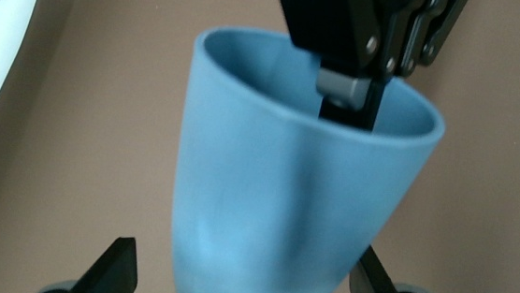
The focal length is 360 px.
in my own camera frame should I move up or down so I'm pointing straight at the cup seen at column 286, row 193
up
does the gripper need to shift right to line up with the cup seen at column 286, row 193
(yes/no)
yes
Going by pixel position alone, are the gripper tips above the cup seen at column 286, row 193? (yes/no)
no
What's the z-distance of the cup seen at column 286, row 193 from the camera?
12.6cm
